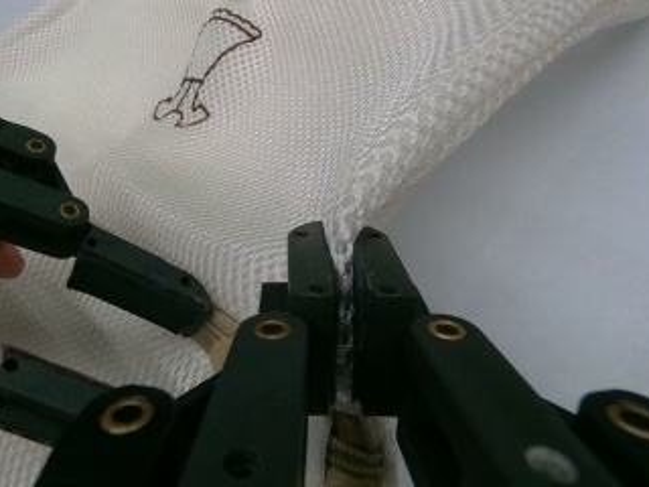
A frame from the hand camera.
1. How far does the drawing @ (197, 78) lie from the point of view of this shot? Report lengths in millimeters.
236mm.
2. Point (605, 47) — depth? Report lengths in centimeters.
21.9cm.
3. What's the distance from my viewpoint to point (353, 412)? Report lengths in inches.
3.4in.
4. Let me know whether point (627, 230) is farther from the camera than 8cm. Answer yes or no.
Yes.
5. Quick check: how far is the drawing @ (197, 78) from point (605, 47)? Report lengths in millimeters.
204mm.
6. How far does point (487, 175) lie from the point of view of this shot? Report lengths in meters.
0.187m.
